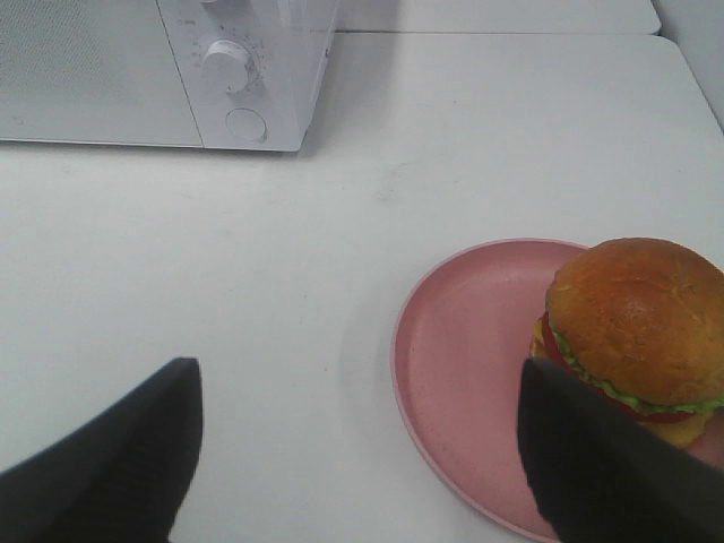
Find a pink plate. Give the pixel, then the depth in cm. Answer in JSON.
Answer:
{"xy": [464, 339], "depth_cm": 40.1}

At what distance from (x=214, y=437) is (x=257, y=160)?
0.905 feet

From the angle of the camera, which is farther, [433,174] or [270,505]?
[433,174]

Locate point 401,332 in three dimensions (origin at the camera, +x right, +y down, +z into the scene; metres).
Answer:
(0.027, 0.056, 0.387)

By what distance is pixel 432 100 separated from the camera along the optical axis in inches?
23.62

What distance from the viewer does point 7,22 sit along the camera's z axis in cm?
45.1

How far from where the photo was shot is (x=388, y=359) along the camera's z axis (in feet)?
1.293

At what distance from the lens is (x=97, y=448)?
80 mm

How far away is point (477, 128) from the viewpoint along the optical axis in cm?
56.5

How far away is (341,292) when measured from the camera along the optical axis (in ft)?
1.425

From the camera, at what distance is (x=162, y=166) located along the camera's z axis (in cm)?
54.3

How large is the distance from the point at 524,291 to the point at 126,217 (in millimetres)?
343

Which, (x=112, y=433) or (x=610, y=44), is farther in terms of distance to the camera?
(x=610, y=44)

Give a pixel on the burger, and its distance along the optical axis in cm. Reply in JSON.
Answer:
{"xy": [639, 324], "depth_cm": 29.0}

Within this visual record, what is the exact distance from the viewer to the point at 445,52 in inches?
26.07

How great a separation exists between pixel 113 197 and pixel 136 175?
3.2 centimetres

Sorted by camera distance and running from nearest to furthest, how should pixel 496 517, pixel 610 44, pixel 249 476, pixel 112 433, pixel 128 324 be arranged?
pixel 112 433
pixel 496 517
pixel 249 476
pixel 128 324
pixel 610 44

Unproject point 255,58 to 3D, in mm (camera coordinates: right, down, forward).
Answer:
(-86, -153, 453)

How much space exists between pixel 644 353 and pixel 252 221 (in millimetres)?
322
